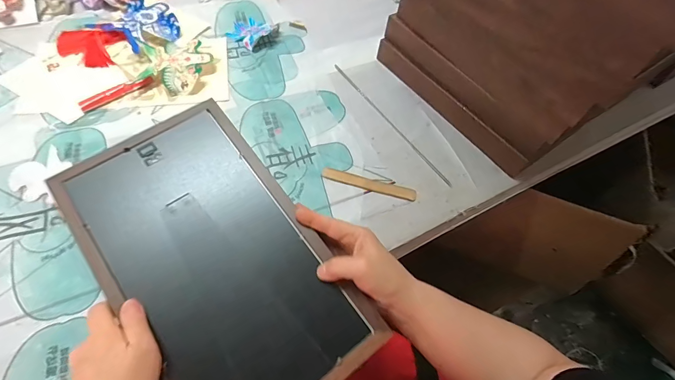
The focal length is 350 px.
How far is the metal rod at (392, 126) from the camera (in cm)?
61.5
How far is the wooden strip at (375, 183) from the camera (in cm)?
53.5
